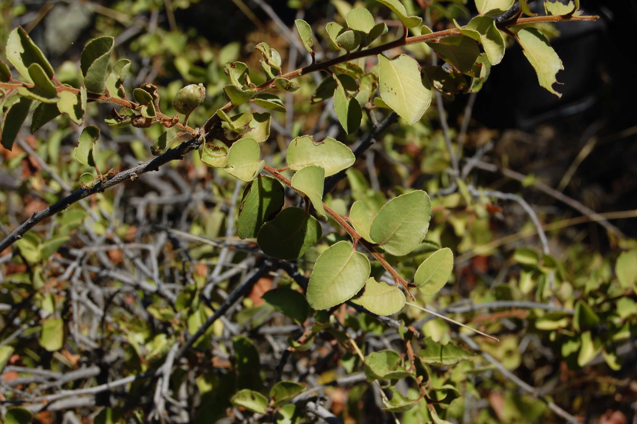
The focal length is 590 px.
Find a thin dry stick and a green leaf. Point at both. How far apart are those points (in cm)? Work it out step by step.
Thin dry stick: at (450, 321), depth ≈ 25.2 cm
Green leaf: at (404, 87), depth ≈ 22.3 cm
Offset in the image plane ≈ 9.7 cm
Depth offset = 25.2 - 22.3 = 2.9 cm
Distance = √(offset in the image plane² + depth offset²) = √(9.7² + 2.9²) = 10.1 cm
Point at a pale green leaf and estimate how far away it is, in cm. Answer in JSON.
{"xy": [337, 276], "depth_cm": 21.7}
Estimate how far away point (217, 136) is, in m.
0.226
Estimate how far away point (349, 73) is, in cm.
25.2
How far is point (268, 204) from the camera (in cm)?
22.6
